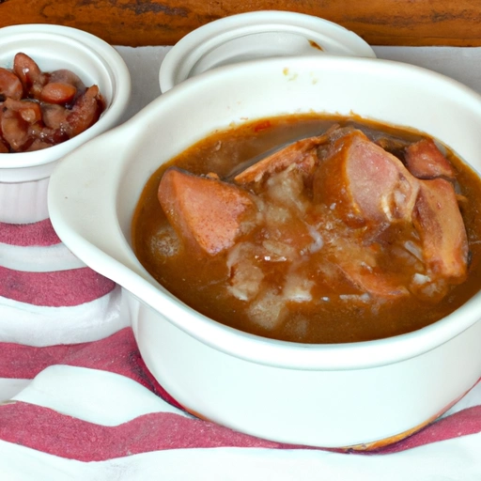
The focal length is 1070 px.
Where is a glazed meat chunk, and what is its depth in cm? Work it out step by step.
Position in the image: (204, 209)
Endpoints: (160, 183), (240, 231)
Size in the image = sqrt((240 - 160)^2 + (231 - 183)^2) = 93 px
Physical size ≈ 3.8 cm
Distance from the camera = focal length * physical size / size in the image = 1070 * 3.8 / 93 = 43.7 cm
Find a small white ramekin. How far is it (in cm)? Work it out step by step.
Position in the image: (256, 42)
Endpoints: (166, 55), (360, 37)
Size in the image = sqrt((360 - 166)^2 + (55 - 37)^2) = 195 px
Physical size ≈ 10.2 cm
Distance from the camera = focal length * physical size / size in the image = 1070 * 10.2 / 195 = 56.0 cm
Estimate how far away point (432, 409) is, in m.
0.432
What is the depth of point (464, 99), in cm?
46.1
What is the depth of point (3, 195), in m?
0.536
